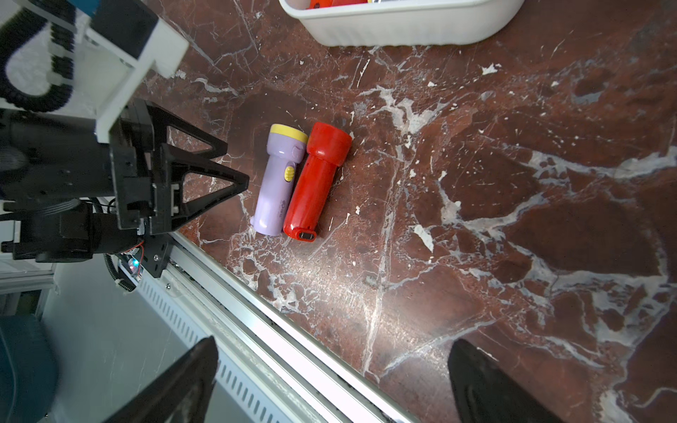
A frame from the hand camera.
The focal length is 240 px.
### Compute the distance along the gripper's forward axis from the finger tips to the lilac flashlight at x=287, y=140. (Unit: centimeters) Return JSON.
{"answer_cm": 20.9}

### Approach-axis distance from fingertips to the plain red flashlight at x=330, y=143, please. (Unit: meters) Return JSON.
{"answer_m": 0.185}

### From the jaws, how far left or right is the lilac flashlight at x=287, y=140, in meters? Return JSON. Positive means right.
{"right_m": -0.050}

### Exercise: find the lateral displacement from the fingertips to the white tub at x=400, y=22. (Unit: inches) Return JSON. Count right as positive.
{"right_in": 2.4}

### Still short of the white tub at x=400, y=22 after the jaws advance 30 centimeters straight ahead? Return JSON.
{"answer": false}

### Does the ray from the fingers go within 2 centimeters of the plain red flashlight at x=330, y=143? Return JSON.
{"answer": false}

